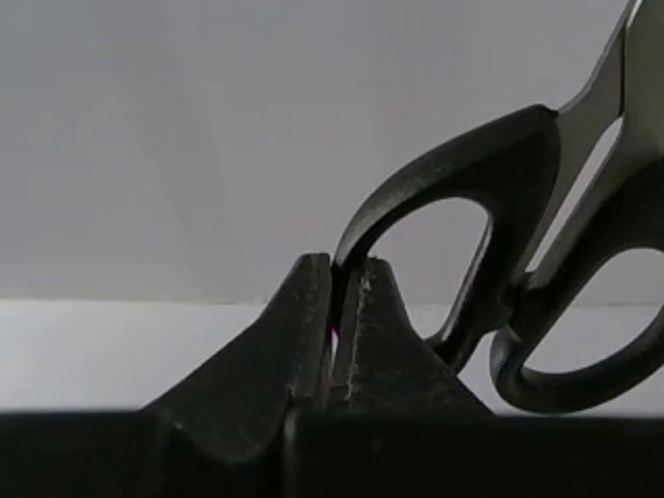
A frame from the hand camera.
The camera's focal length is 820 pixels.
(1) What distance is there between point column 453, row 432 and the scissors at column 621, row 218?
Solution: Around 107mm, point to point.
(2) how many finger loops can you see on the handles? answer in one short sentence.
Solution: there are two finger loops.
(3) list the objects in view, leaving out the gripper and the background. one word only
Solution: scissors
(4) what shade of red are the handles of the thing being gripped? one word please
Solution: black
